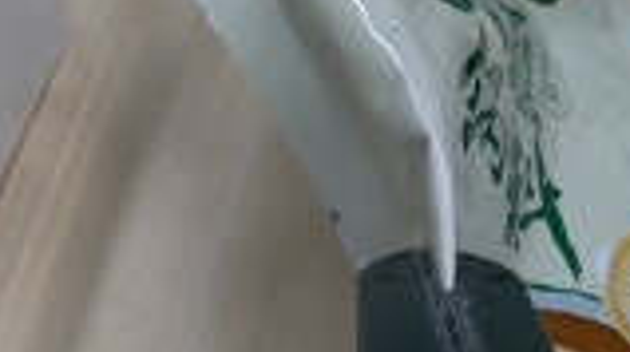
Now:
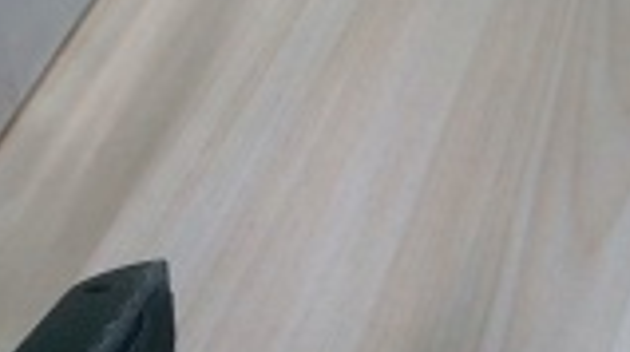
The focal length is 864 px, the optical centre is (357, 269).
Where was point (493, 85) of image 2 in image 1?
out of view
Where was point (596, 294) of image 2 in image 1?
out of view
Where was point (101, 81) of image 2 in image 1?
out of view
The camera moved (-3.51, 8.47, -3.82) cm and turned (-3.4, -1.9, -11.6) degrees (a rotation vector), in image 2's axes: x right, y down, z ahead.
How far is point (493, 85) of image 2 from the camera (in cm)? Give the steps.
Same point in image 1: out of view, so can't triangulate
Depth ≈ 20.0 cm
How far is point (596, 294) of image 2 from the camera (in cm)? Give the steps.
Same point in image 1: out of view, so can't triangulate
Depth ≈ 17.6 cm
